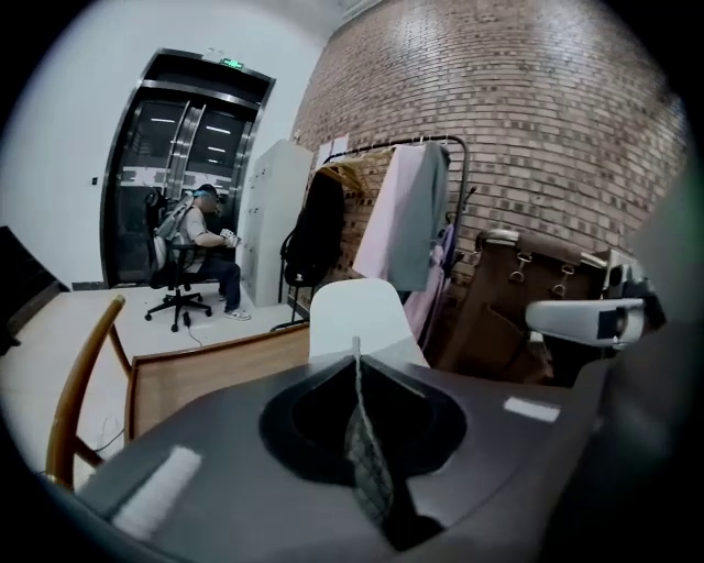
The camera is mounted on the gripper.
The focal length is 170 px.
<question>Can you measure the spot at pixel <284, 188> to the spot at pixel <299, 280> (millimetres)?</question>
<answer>1066 millimetres or so.</answer>
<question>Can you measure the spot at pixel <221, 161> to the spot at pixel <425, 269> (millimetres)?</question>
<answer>2902 millimetres or so.</answer>
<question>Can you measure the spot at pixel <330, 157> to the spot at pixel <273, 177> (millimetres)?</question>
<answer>713 millimetres or so.</answer>
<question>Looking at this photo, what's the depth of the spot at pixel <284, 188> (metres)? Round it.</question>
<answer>The camera is 1.55 metres from the spot at pixel <284, 188>.</answer>
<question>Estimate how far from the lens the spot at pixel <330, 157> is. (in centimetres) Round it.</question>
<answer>Around 110 centimetres.</answer>
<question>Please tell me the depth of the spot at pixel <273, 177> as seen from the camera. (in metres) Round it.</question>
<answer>Depth: 1.43 metres.</answer>
